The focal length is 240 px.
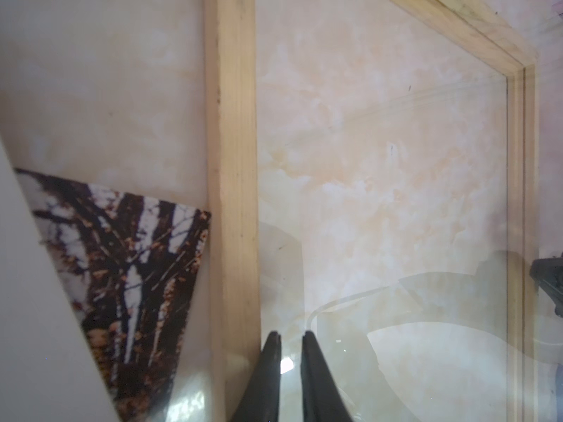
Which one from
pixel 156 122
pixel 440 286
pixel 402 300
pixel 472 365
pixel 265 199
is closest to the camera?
pixel 156 122

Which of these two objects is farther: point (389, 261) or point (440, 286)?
point (440, 286)

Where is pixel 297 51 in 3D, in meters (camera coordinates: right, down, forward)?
(0.008, -0.075, 0.120)

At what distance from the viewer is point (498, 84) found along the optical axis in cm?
23.6

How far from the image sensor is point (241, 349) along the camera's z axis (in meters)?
0.10

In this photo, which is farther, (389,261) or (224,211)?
(389,261)

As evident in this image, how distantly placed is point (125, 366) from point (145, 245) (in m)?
0.04

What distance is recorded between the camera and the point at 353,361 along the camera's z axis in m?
0.14

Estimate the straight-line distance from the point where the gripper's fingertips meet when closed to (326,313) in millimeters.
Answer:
42

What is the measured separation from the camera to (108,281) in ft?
0.27

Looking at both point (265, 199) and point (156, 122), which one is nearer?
point (156, 122)

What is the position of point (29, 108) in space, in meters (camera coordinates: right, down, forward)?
(-0.076, -0.029, 0.074)

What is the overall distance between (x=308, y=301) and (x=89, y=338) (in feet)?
0.29

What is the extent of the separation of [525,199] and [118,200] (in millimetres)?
360

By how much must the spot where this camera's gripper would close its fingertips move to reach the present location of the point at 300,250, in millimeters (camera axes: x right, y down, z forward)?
(7, -32, 27)

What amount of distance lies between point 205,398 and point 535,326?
374mm

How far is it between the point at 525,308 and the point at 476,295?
103mm

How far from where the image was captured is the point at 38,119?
0.247 feet

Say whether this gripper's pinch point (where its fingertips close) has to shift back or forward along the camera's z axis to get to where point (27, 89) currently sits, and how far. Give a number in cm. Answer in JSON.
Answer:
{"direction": "back", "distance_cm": 2.0}

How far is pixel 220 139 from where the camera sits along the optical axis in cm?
9.2

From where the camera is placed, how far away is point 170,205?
90mm

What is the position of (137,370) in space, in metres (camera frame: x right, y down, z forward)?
(-0.052, 0.054, 0.088)

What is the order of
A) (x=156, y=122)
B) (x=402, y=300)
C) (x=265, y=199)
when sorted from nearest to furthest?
(x=156, y=122)
(x=265, y=199)
(x=402, y=300)

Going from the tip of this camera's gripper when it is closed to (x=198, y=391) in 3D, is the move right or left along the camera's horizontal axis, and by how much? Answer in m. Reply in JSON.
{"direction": "left", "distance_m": 0.036}

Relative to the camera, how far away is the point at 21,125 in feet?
0.24

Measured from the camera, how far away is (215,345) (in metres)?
0.10

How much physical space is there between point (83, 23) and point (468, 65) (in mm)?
270
